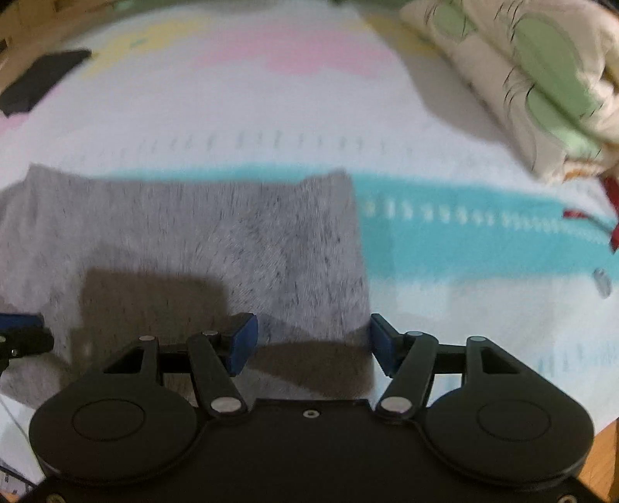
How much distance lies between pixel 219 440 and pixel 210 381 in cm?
2.3

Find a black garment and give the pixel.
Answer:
(39, 81)

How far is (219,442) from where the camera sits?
0.153ft

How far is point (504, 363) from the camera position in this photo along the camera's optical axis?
0.246 feet

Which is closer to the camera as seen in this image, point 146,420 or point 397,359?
point 146,420

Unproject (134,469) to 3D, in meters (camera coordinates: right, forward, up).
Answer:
(-0.032, 0.034, -0.036)

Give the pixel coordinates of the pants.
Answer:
[271,240]

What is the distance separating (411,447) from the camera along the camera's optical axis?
1.80 inches

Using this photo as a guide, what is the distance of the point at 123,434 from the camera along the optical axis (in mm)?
42

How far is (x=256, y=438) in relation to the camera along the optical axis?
4.9cm

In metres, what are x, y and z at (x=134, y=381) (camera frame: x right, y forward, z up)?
(-0.047, 0.061, -0.031)

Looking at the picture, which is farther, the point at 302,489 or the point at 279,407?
the point at 279,407

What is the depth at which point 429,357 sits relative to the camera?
0.275ft

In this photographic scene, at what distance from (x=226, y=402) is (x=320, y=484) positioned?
0.031m

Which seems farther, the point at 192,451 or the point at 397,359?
the point at 397,359

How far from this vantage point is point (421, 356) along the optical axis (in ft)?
0.277

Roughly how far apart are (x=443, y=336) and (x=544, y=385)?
0.129m

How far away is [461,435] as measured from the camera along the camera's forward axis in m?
0.045

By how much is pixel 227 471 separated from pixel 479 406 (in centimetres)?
5.5
